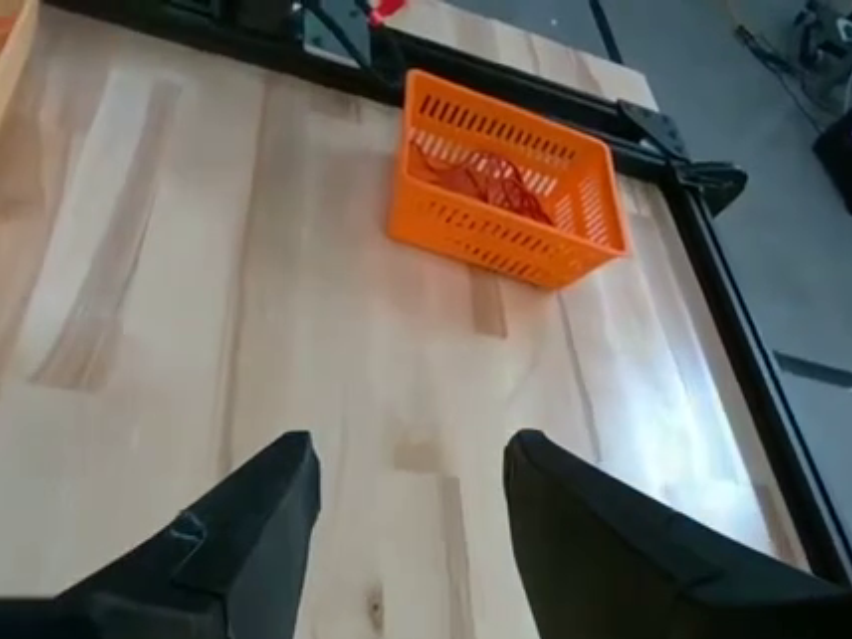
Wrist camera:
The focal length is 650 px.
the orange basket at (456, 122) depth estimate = 446 millimetres
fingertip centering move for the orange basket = right: 56 millimetres / up: 50 millimetres
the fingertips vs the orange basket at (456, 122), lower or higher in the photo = lower
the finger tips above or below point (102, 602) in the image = above
